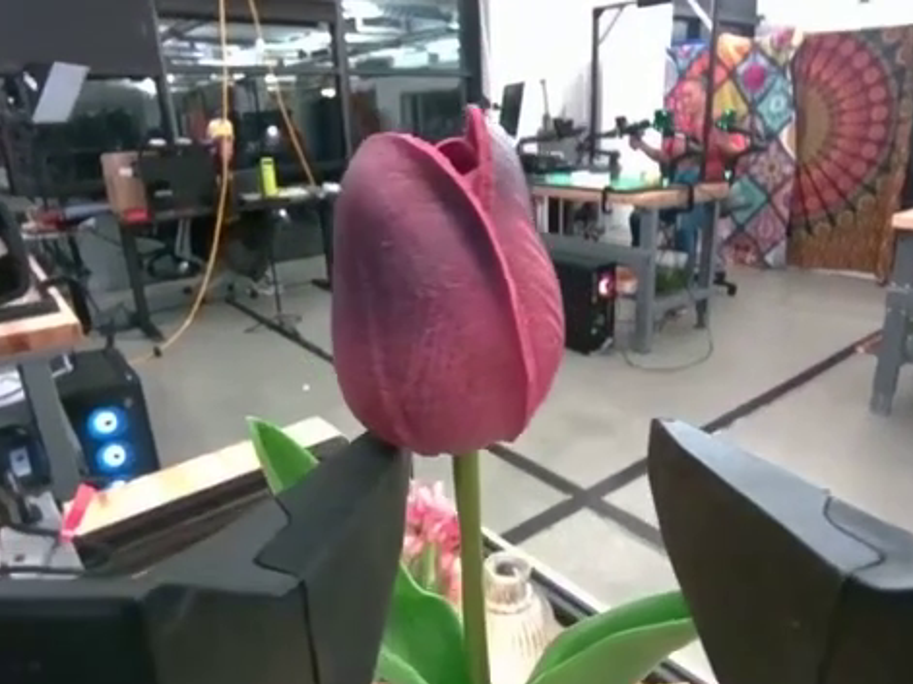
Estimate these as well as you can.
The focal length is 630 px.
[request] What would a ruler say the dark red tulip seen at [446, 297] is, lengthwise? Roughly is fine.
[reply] About 5cm.
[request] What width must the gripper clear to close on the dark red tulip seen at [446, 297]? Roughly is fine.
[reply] About 4cm.
